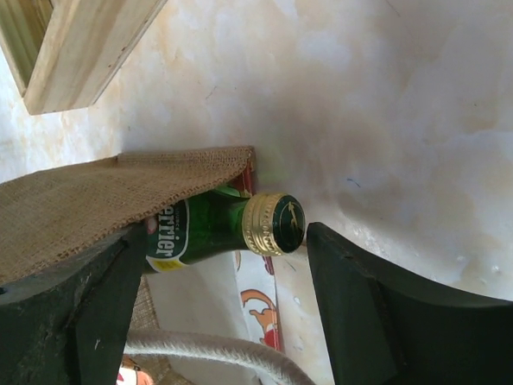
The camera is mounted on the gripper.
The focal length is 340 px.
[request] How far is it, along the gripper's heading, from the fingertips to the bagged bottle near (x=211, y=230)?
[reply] around 0.006 m
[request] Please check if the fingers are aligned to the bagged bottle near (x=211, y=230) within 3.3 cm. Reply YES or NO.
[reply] YES
